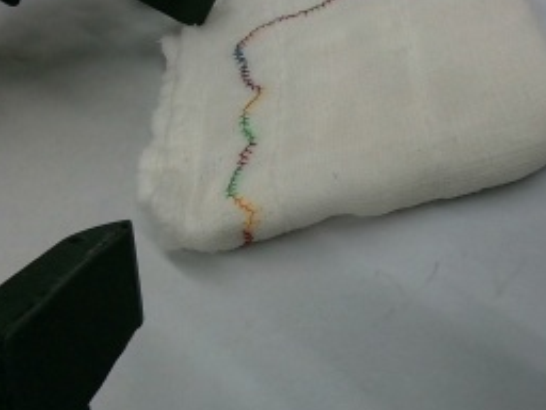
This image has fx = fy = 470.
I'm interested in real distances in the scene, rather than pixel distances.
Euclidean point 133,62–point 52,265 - 16.3 cm
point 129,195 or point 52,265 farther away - point 129,195
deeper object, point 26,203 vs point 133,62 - point 133,62
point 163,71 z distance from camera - 21.0 cm
